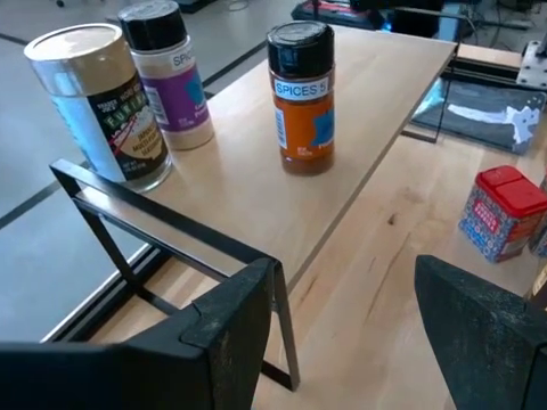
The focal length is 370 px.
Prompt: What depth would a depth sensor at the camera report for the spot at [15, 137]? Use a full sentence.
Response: The camera is separated from the spot at [15, 137] by 2.275 meters.

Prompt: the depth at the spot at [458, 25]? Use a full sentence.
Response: The range from the camera to the spot at [458, 25] is 2.001 meters.

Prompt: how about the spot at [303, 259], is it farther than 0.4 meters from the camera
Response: No.

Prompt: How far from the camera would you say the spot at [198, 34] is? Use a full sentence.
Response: Measured from the camera, the spot at [198, 34] is 3.139 meters away.

